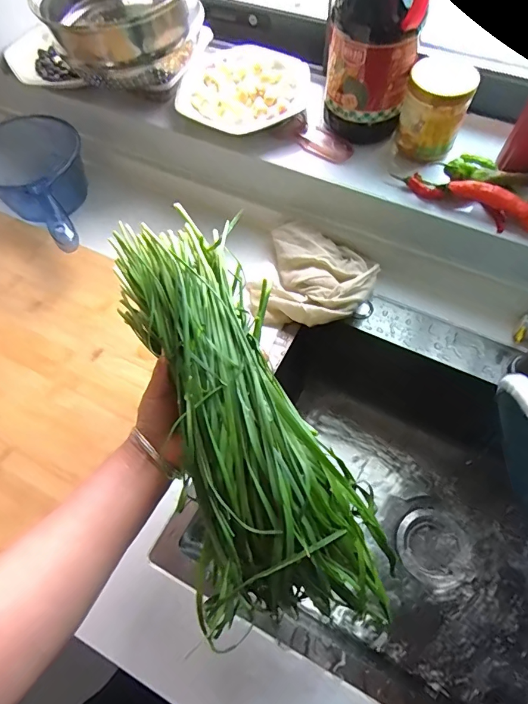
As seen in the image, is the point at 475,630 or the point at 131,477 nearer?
the point at 131,477

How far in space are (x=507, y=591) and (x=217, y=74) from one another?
89.7cm

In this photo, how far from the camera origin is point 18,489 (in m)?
0.498

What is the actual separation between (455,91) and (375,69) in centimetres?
10.2

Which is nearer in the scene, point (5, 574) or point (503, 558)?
point (5, 574)

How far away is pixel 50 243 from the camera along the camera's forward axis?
653 mm

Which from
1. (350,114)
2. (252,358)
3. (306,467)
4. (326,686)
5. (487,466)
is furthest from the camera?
(487,466)

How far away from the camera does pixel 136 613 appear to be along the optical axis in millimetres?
453

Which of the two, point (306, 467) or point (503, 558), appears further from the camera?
point (503, 558)

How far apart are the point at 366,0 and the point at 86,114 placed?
475mm

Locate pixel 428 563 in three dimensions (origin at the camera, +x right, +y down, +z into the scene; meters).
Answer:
(0.249, 0.321, 0.659)

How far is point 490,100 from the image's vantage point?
55.8cm

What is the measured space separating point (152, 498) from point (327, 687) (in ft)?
0.836

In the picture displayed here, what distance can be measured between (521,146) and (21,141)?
720 millimetres

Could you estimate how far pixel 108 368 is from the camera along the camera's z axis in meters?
0.570

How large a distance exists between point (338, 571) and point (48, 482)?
359mm

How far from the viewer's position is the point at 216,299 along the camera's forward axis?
0.357 meters

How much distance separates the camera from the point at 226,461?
31.4 centimetres

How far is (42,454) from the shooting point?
515 mm

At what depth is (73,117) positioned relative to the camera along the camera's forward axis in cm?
71.6

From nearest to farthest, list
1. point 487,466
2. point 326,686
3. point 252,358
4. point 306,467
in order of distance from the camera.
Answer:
point 306,467, point 252,358, point 326,686, point 487,466

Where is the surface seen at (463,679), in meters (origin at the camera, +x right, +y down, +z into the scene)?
(0.267, 0.438, 0.580)

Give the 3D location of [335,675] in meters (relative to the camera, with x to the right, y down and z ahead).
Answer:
(0.070, 0.316, 0.425)
